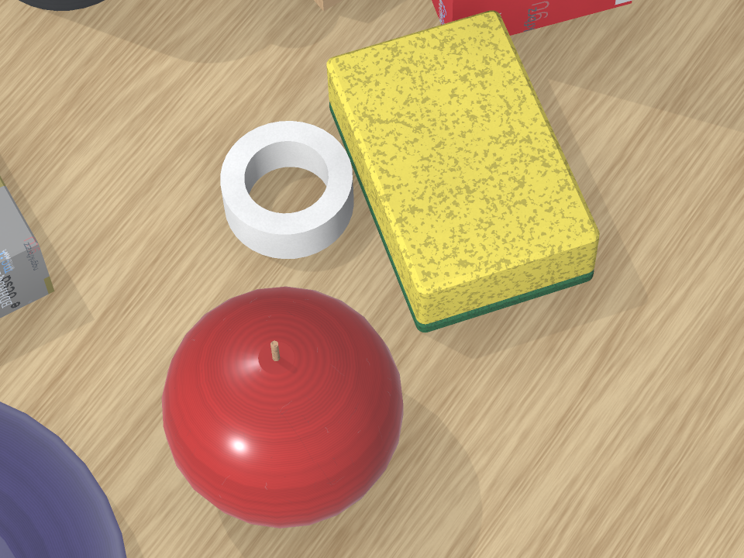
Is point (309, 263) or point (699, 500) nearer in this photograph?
point (699, 500)

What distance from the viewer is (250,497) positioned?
0.686 meters

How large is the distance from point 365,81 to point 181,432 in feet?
0.552

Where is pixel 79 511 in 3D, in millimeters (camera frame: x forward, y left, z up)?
(723, 103, -81)

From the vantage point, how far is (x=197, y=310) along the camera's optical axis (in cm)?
77.6

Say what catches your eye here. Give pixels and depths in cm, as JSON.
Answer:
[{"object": "sponge", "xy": [461, 170], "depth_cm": 76.3}]

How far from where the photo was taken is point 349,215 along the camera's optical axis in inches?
31.05

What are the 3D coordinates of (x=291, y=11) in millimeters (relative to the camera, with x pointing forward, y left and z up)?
(840, 33, 109)

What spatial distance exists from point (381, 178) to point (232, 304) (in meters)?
0.091

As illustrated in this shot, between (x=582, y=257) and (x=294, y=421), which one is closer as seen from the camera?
(x=294, y=421)

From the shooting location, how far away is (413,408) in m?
0.755

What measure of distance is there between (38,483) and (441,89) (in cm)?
21.1

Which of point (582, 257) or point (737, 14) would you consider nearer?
point (582, 257)

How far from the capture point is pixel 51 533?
724mm

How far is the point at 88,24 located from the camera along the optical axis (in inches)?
33.04

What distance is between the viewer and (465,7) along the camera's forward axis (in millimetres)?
805

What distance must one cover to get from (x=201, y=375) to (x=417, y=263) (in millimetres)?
102

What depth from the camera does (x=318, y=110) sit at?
81.7cm
